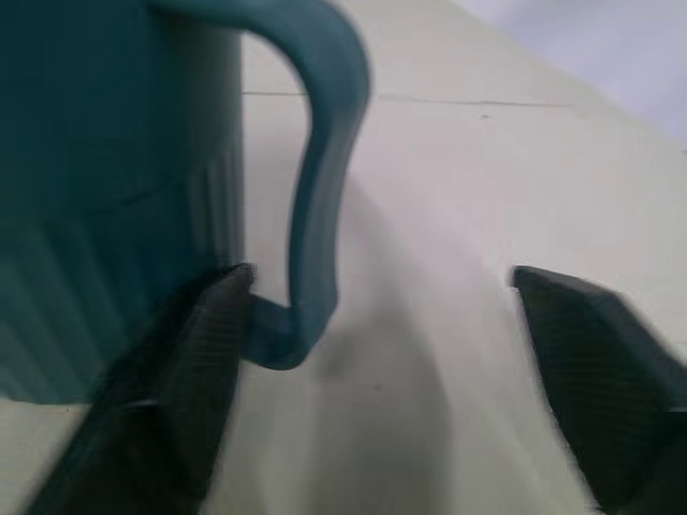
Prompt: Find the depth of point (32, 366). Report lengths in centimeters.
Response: I'd estimate 8.8 cm.

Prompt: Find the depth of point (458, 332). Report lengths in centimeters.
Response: I'd estimate 13.0 cm.

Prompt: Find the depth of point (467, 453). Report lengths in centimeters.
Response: I'd estimate 10.4 cm.

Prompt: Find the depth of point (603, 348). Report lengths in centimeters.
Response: I'd estimate 6.7 cm.

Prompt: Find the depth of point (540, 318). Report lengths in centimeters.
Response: I'd estimate 8.7 cm.

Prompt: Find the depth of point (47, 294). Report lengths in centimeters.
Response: I'd estimate 7.4 cm.

